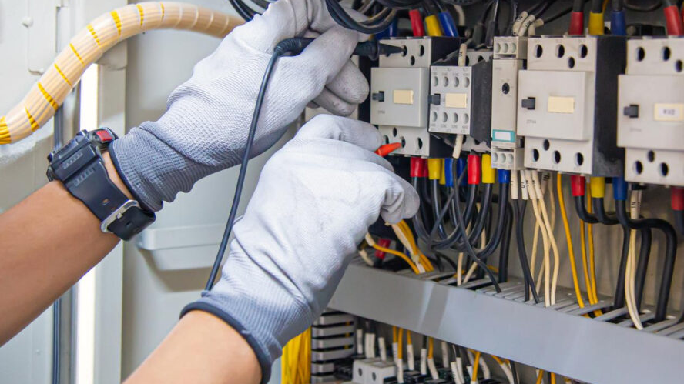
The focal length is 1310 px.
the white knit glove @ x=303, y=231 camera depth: 891 mm.
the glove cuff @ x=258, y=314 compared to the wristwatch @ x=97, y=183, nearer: The glove cuff.
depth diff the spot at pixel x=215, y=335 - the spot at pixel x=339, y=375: -399 mm.
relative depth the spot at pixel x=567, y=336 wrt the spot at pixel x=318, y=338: -240 mm.
